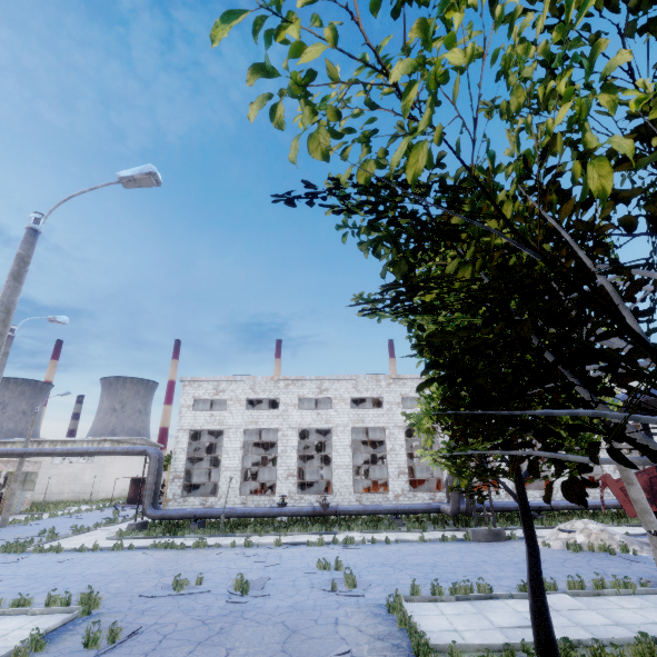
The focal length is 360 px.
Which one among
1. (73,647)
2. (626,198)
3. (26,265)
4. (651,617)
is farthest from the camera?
(651,617)

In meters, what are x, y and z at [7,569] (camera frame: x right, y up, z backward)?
(-13.34, -10.03, -15.18)

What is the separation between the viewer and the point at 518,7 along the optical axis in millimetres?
2030

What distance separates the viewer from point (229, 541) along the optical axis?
19919 millimetres

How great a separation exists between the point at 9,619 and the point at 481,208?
15.1 metres

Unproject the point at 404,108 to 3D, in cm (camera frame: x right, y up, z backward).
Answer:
(39, 112, -179)

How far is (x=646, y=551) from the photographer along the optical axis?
15038 millimetres

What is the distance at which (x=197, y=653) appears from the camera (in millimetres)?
7811

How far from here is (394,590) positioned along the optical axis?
37.3 ft

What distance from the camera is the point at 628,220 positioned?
2758mm

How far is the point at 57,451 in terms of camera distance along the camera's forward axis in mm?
25126

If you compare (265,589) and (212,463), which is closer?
(265,589)

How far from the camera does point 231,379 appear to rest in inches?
1232

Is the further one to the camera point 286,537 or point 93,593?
point 286,537

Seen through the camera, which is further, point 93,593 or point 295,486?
point 295,486

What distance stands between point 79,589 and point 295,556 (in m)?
8.10

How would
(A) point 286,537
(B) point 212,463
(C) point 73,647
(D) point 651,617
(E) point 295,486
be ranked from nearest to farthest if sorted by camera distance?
(C) point 73,647, (D) point 651,617, (A) point 286,537, (E) point 295,486, (B) point 212,463

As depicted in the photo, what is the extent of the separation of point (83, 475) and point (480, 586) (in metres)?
54.1

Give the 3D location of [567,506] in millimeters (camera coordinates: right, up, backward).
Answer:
(16388, -12168, -24002)

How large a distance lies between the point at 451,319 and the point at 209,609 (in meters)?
11.1

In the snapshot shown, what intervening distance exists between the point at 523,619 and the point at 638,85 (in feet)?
37.3

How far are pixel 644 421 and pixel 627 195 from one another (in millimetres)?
1756

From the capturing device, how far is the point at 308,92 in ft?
7.38
